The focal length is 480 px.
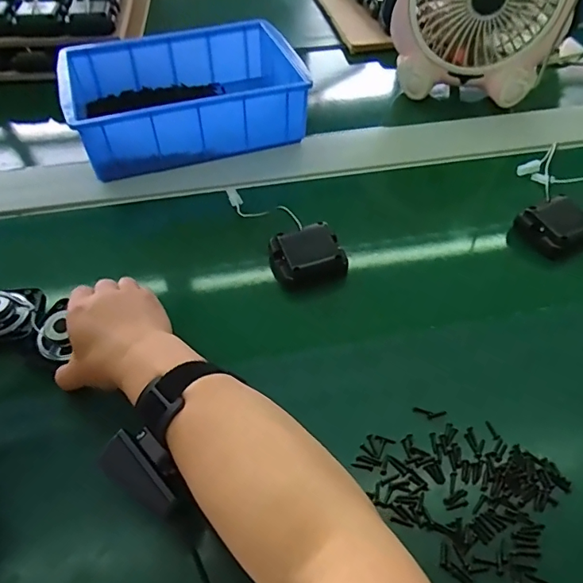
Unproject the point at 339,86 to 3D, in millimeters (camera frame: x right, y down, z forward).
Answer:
(251, -1074, 2521)

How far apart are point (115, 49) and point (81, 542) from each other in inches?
23.75

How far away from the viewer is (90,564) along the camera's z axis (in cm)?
39.1

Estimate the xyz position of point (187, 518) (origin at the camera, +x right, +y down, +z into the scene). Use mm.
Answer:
(-68, 147, 313)

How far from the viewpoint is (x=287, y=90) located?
58.5 centimetres

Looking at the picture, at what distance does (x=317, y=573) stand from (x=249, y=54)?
0.705 meters

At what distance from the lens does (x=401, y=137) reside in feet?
2.298

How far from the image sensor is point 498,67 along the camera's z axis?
678mm

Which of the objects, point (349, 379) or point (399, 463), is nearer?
point (399, 463)

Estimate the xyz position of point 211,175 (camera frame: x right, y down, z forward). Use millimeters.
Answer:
(-106, -154, 640)

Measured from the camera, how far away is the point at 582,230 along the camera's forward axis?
0.521 meters

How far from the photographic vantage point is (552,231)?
1.714 ft

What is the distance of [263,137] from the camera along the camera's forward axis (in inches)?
24.60

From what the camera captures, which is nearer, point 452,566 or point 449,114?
point 452,566

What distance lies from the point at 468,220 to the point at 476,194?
4.8 centimetres

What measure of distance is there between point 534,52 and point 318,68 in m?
1.951

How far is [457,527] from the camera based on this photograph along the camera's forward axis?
1.143 ft

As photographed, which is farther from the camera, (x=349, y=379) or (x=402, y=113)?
(x=402, y=113)

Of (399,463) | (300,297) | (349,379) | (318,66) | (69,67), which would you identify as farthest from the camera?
(318,66)

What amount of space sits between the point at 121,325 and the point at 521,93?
636 mm

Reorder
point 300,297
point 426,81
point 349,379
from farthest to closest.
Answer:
point 426,81 → point 300,297 → point 349,379

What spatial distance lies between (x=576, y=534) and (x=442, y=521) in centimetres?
32.6

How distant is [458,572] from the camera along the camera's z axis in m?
0.331
